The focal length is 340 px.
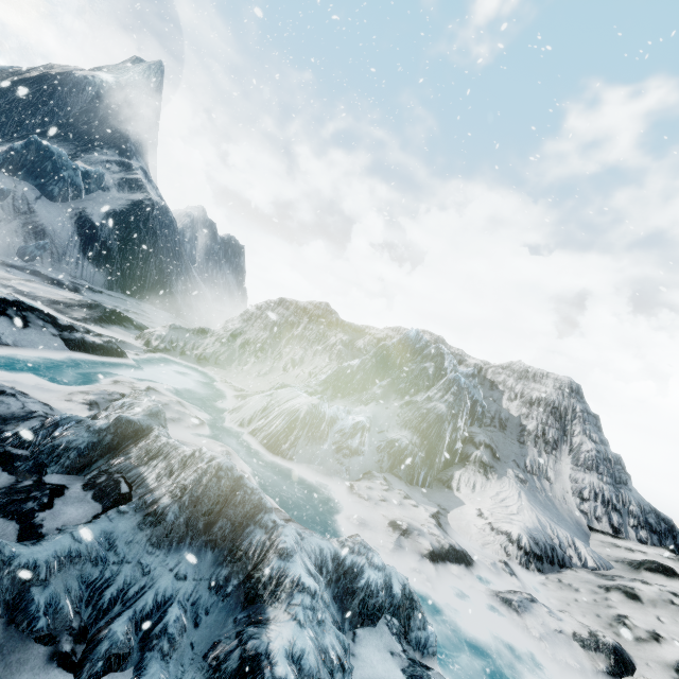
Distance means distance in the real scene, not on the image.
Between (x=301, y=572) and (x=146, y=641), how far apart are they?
1.32 metres

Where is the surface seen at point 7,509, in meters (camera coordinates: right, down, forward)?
(-2.80, 1.44, 2.87)

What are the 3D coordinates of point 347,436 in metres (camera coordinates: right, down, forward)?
(0.23, 2.75, 9.60)

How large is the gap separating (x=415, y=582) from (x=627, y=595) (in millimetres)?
4643

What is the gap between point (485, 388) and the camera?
15.9 meters

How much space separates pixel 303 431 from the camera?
336 inches

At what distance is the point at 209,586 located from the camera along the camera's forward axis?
307cm

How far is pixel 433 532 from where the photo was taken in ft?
22.0

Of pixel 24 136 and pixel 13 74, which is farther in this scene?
pixel 13 74

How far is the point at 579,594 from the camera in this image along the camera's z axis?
6.68 metres

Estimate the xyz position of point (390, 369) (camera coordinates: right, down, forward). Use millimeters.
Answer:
(2160, 1269, 14250)

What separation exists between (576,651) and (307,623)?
484cm

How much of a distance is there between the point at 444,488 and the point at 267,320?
11.8m

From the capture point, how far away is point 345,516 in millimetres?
6535

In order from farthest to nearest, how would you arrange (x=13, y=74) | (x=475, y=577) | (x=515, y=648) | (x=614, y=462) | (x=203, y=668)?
1. (x=13, y=74)
2. (x=614, y=462)
3. (x=475, y=577)
4. (x=515, y=648)
5. (x=203, y=668)

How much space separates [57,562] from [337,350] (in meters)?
14.7

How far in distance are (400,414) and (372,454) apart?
2643 millimetres

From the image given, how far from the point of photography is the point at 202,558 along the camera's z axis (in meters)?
3.22

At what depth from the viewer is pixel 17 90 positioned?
38719mm

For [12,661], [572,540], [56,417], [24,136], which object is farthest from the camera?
[24,136]

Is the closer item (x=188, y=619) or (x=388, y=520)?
(x=188, y=619)

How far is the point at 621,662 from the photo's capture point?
16.4ft

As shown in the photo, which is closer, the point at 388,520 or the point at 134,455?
the point at 134,455
